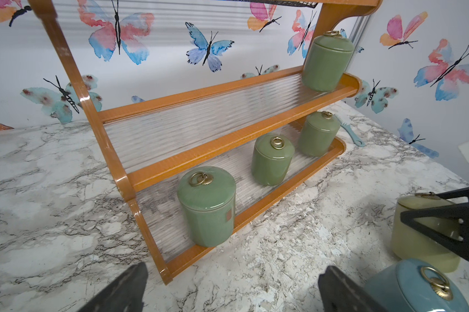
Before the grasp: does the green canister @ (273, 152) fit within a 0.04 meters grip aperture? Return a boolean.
false
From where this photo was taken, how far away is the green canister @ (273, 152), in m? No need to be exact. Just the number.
0.33
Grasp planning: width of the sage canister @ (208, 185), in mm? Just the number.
68
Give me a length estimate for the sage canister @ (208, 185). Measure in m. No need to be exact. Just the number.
0.11
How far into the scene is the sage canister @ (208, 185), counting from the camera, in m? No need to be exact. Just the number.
0.24
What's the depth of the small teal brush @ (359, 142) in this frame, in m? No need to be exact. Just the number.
0.55
